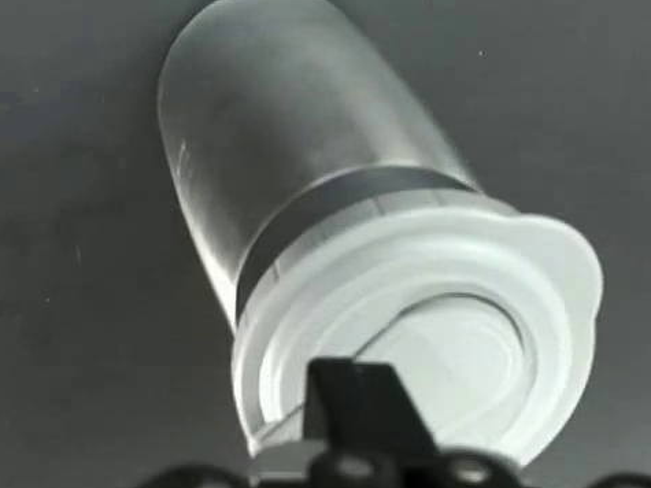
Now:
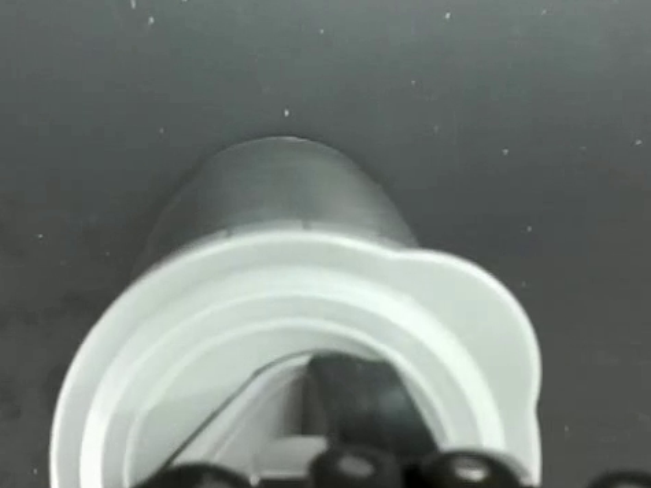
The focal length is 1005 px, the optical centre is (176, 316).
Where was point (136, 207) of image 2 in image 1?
[127, 58]
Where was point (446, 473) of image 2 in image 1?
on the gripper
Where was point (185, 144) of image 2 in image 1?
out of view
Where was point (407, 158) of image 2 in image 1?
out of view
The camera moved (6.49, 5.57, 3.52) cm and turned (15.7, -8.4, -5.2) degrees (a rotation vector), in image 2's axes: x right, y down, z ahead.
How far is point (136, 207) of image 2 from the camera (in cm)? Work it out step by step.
In image 1: (127, 58)
Lens distortion: small
Corrected for the turn = (127, 58) rotated by (-15.7, 8.4, 5.2) degrees = (285, 342)
Parallax in x = 285 - 136 = 149 px
Pixels from centre = 285 - 176 = 109 px
Depth = (focal length * move right - pixels from centre * move ahead) / parallax = (1005 * 6.49 - 109 * 3.52) / 149 = (6522.45 - 383.68) / 149 = 6138.77 / 149 = 41.2 cm
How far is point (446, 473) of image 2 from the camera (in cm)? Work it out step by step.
In image 1: it moves with the camera, so can't triangulate
Depth ~ 12.8 cm
